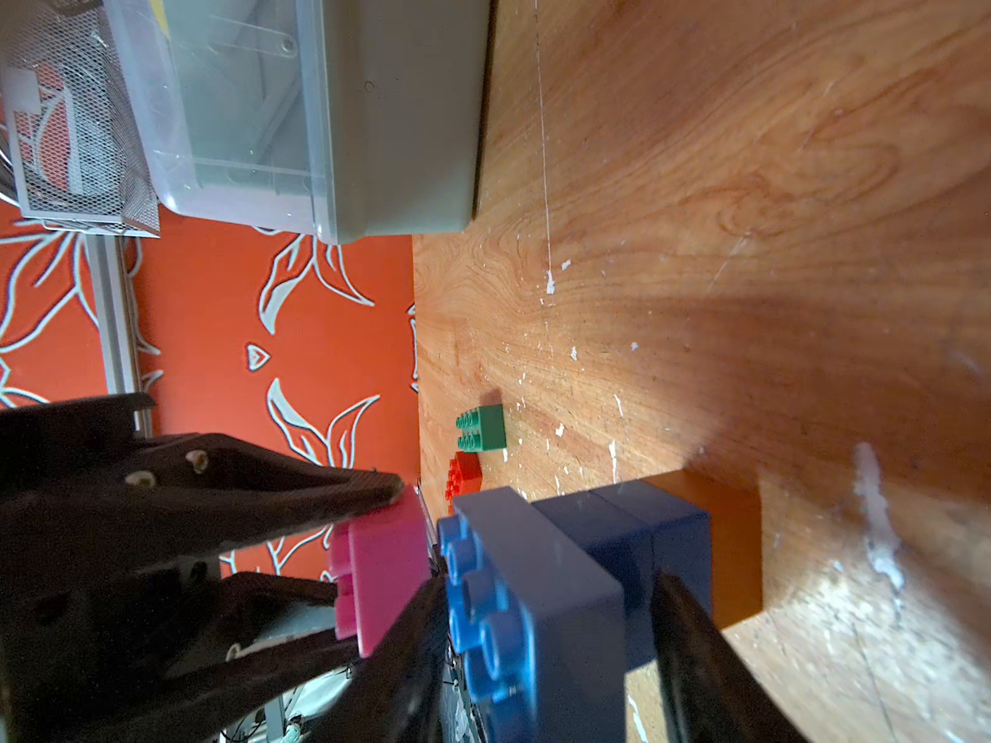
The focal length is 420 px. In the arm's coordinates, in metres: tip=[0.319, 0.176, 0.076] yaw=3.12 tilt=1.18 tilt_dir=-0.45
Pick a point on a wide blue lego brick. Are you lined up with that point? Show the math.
Wide blue lego brick: pixel (534, 599)
Where the gripper would land if lowered vertically: (710, 554)
Error right in the picture ~ 0.017 m (measured in the arm's xy plane; from this camera angle, the point appears left of the landing spot)
Error up in the picture ~ 0.013 m (measured in the arm's xy plane; from this camera angle, the point appears below the landing spot)
Picture right, in the arm's axes = (cos(yaw), sin(yaw)) = (cos(3.12), sin(3.12)) = (-1.000, 0.022)
Picture up, in the arm's axes = (-sin(yaw), cos(yaw)) = (-0.022, -1.000)
Move = error right * picture right + error up * picture up = 0.017 * (-1.000, 0.022) + 0.013 * (-0.022, -1.000) = (-0.017, -0.013) m
New position = tip + move = (0.319, 0.176) + (-0.017, -0.013) = (0.302, 0.163) m
Length of the move = sqrt((-0.017)**2 + (-0.013)**2) = 0.021 m
Lined up (within 0.02 m)? 0.021 >= 0.02, so no
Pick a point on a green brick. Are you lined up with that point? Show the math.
Green brick: pixel (481, 424)
Where the gripper would land if lowered vertically: (710, 554)
Error right in the picture ~ -0.221 m
Error up in the picture ~ -0.009 m (measured in the arm's xy plane; from this camera angle, the point appears above the landing spot)
Picture right, in the arm's axes = (cos(yaw), sin(yaw)) = (cos(3.12), sin(3.12)) = (-1.000, 0.022)
Picture up, in the arm's axes = (-sin(yaw), cos(yaw)) = (-0.022, -1.000)
Move = error right * picture right + error up * picture up = -0.221 * (-1.000, 0.022) + (-0.009) * (-0.022, -1.000) = (0.221, 0.004) m
New position = tip + move = (0.319, 0.176) + (0.221, 0.004) = (0.540, 0.180) m
Length of the move = sqrt(0.221**2 + 0.004**2) = 0.221 m
Lined up (within 0.02 m)? 0.221 >= 0.02, so no
